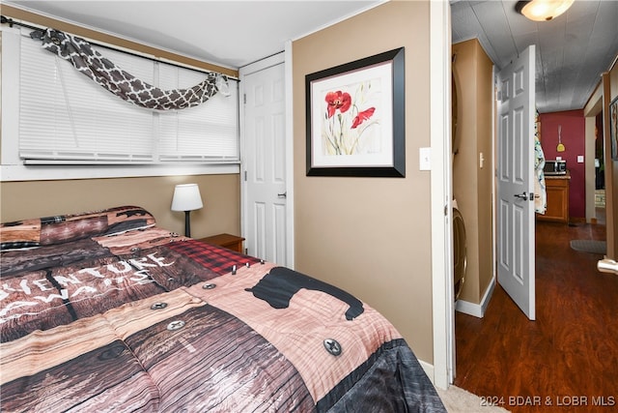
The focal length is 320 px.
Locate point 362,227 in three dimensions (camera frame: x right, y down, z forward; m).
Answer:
(0.37, 0.14, 2.20)

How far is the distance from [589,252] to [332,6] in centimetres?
456

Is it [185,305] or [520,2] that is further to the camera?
[520,2]

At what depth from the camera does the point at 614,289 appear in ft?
9.94

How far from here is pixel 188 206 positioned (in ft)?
8.82

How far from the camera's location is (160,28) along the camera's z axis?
7.85 ft

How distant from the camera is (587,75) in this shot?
13.0 feet

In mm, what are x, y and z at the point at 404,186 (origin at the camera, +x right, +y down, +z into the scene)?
(583, -124, 1978)

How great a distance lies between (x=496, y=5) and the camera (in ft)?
6.98

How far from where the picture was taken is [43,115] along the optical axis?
2.14 m

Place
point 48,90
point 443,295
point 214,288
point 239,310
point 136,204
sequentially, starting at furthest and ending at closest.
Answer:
point 136,204, point 48,90, point 443,295, point 214,288, point 239,310

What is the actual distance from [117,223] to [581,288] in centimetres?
408

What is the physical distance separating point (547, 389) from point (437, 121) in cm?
157

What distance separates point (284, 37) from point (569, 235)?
5.48m

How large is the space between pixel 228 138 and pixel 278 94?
694 millimetres

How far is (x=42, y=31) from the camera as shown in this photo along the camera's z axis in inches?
81.8

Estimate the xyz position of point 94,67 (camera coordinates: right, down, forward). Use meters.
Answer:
(-1.49, -0.96, 2.23)

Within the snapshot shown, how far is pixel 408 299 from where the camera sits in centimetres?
199

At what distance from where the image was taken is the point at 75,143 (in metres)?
2.28

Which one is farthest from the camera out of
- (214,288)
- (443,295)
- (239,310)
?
(443,295)

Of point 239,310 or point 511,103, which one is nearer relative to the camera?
point 239,310

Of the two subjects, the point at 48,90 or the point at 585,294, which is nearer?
the point at 48,90

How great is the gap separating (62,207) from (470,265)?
312 centimetres
